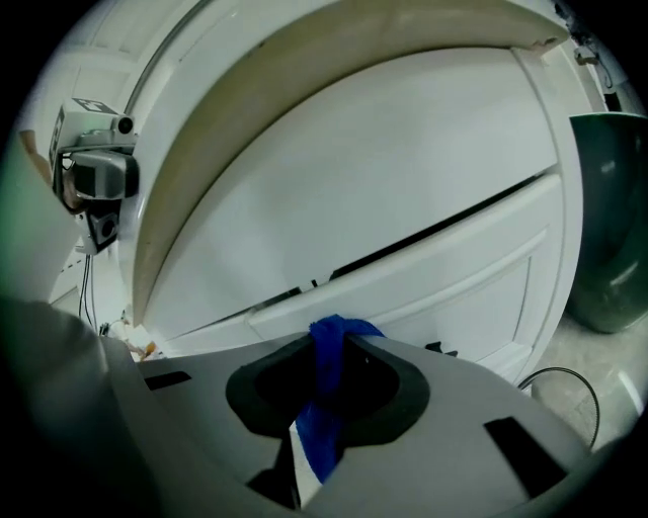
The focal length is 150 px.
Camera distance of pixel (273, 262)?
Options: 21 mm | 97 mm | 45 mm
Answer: 97 mm
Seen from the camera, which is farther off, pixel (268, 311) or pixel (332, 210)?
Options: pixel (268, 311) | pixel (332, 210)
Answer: pixel (268, 311)
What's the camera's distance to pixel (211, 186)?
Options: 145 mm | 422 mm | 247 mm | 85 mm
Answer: 85 mm
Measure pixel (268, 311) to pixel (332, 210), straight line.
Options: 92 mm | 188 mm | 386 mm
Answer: 92 mm
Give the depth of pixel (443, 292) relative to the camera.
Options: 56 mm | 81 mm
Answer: 81 mm
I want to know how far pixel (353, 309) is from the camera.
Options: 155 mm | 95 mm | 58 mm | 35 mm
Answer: 95 mm
